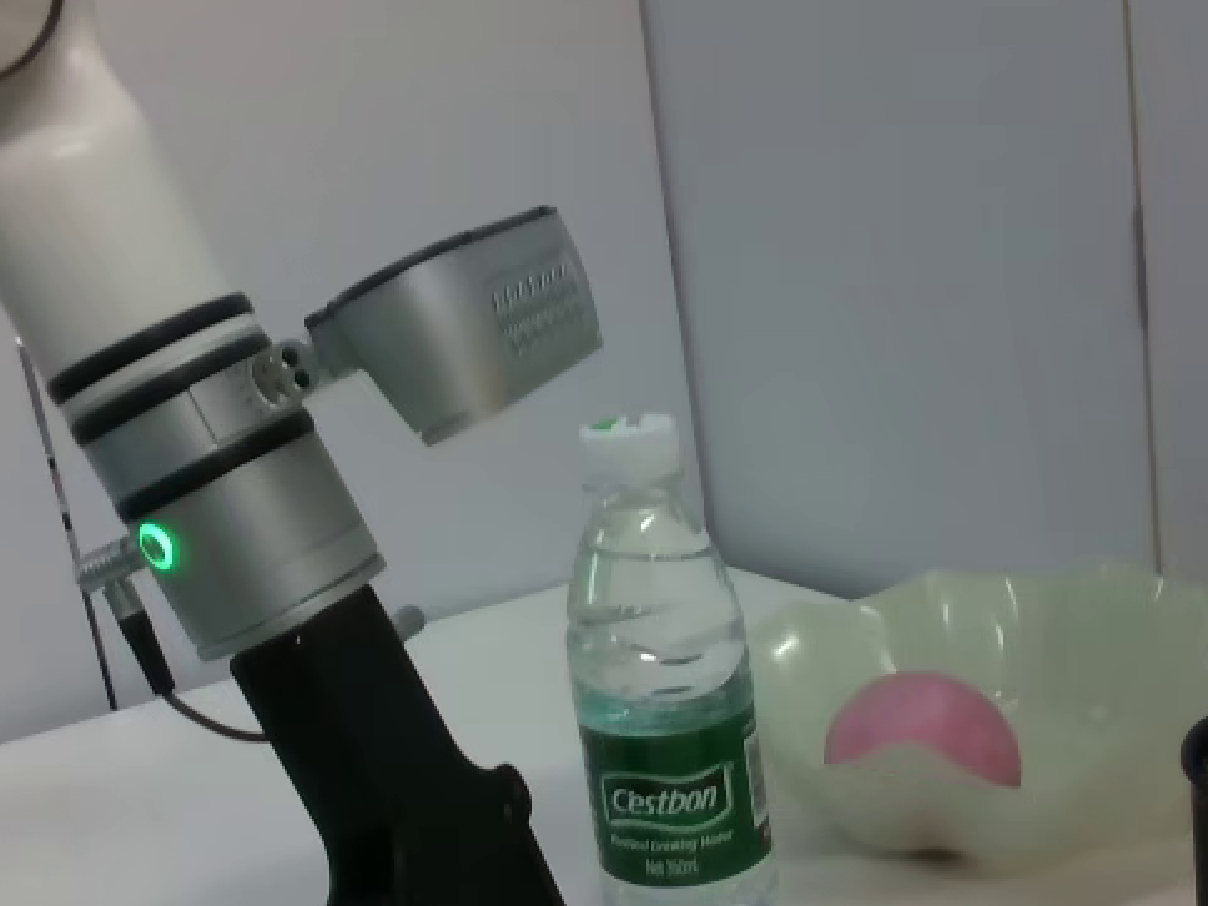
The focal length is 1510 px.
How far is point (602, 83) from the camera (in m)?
0.93
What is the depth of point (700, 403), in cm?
99.1
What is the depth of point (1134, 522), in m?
0.67
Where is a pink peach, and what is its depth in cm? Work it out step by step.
Location: (924, 730)
Edges: (838, 711), (1013, 735)
Apparent size = √((1013 − 838)² + (735 − 711)²) = 177 px
Actual size ≈ 6.0 cm
Depth = focal length × actual size ÷ apparent size = 1510 × 6.0 ÷ 177 = 51.2 cm
